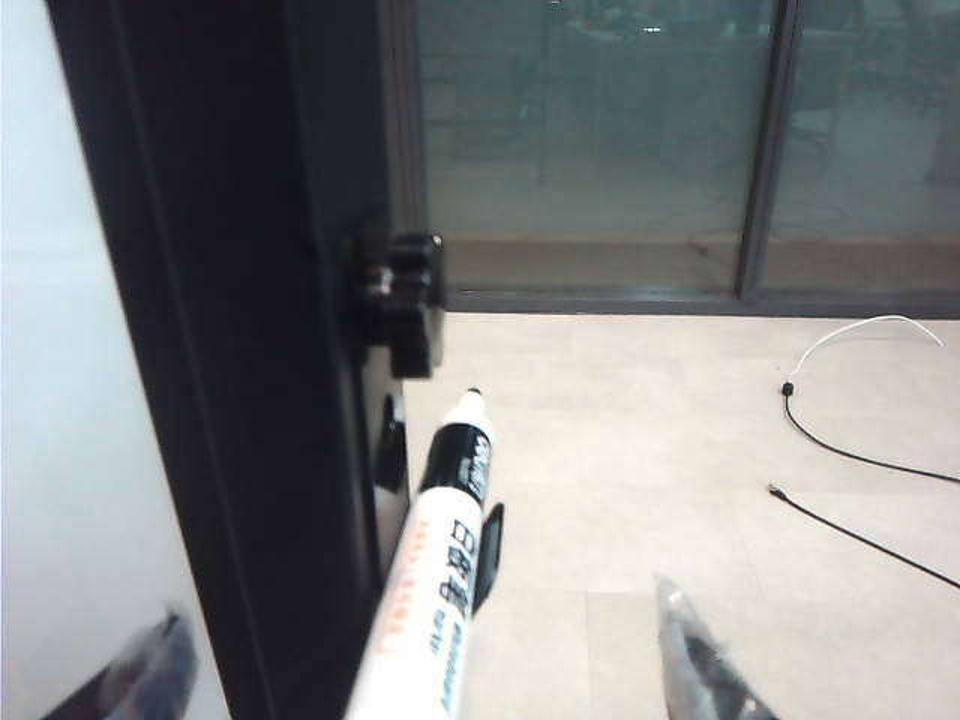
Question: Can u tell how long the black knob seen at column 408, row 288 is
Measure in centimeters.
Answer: It's 2.1 centimeters long.

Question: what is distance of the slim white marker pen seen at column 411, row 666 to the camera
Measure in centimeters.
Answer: I'd say 9.7 centimeters.

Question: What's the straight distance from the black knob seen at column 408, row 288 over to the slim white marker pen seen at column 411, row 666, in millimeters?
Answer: Just about 53 millimeters.

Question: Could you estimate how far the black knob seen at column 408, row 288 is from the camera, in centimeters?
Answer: I'd say 9.7 centimeters.

